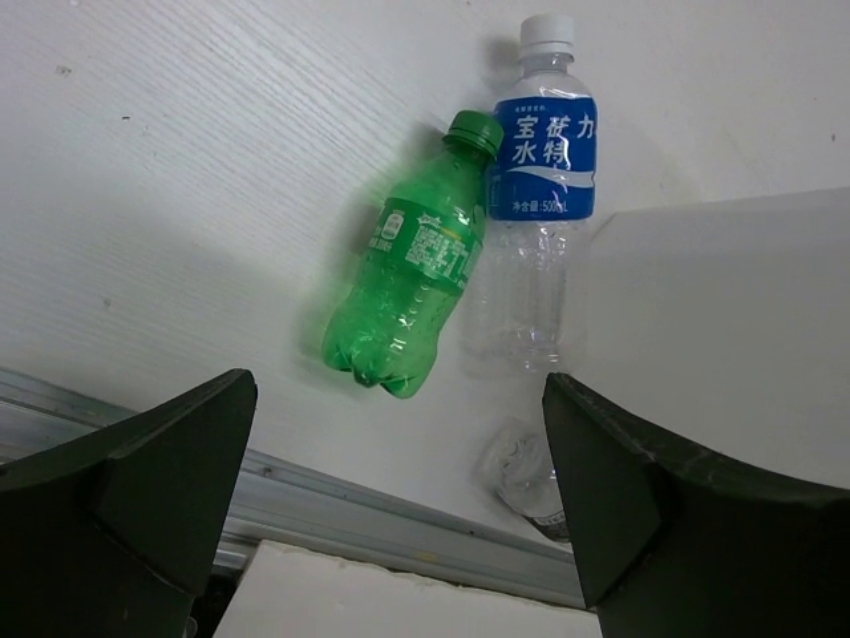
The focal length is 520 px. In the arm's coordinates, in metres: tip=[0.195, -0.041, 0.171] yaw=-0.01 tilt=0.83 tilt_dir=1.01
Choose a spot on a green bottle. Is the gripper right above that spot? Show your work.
Green bottle: at (407, 297)
Going straight down, the gripper lands at: (261, 302)
Offset right in the picture ≈ 0.063 m
Offset up in the picture ≈ 0.006 m
Picture right, in the arm's axes = (cos(yaw), sin(yaw)) = (cos(-0.01), sin(-0.01)) = (1.000, -0.010)
Picture up, in the arm's axes = (-sin(yaw), cos(yaw)) = (0.010, 1.000)
Move = offset right × picture right + offset up × picture up = 0.063 × (1.000, -0.010) + 0.006 × (0.010, 1.000) = (0.063, 0.005) m
Target = tip + move = (0.195, -0.041) + (0.063, 0.005) = (0.258, -0.036) m
Length of the move = √(0.063² + 0.005²) = 0.063 m
Lined up (within 0.02 m)? 0.063 ≥ 0.02, so no
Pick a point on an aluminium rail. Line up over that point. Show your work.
Aluminium rail: at (397, 511)
Going straight down, the gripper lands at: (261, 302)
Offset right in the picture ≈ 0.086 m
Offset up in the picture ≈ -0.154 m
Picture right, in the arm's axes = (cos(yaw), sin(yaw)) = (cos(-0.01), sin(-0.01)) = (1.000, -0.010)
Picture up, in the arm's axes = (-sin(yaw), cos(yaw)) = (0.010, 1.000)
Move = offset right × picture right + offset up × picture up = 0.086 × (1.000, -0.010) + (-0.154) × (0.010, 1.000) = (0.084, -0.155) m
Target = tip + move = (0.195, -0.041) + (0.084, -0.155) = (0.279, -0.196) m
Length of the move = √(0.084² + (-0.155)²) = 0.176 m
Lined up to begin with (within 0.02 m)? 0.176 ≥ 0.02, so no
